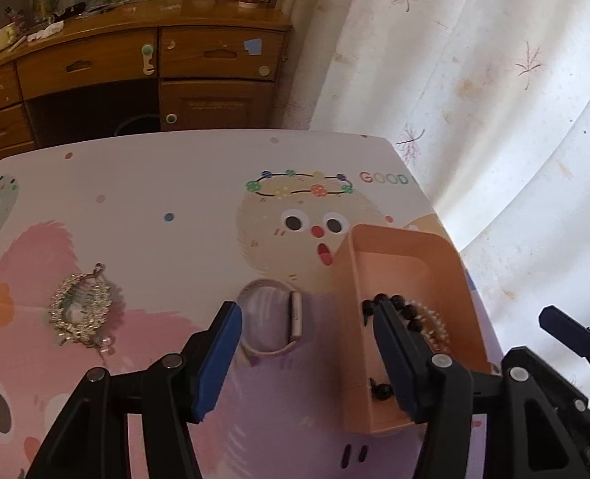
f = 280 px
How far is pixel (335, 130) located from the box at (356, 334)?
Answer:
Close to 42.0 centimeters.
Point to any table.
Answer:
(157, 198)
